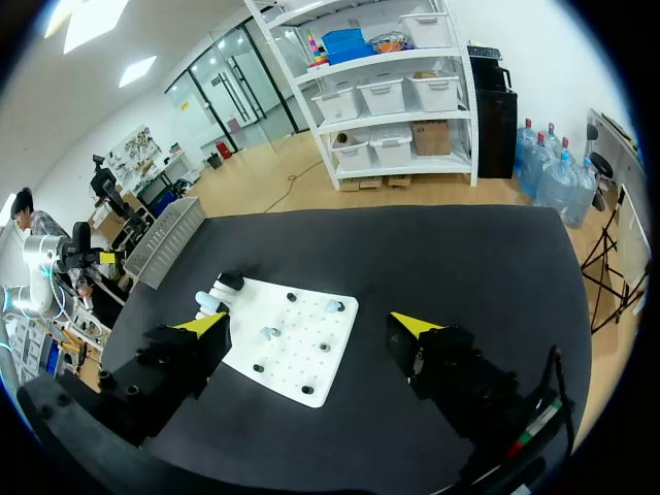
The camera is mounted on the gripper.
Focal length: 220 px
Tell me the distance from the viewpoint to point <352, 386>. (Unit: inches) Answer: 8.5
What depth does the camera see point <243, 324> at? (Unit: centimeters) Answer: 32.7
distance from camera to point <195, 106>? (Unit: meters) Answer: 3.371
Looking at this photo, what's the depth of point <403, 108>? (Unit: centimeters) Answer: 112.1
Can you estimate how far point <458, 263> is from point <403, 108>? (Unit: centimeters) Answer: 126.7
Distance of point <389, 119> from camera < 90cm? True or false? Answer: False
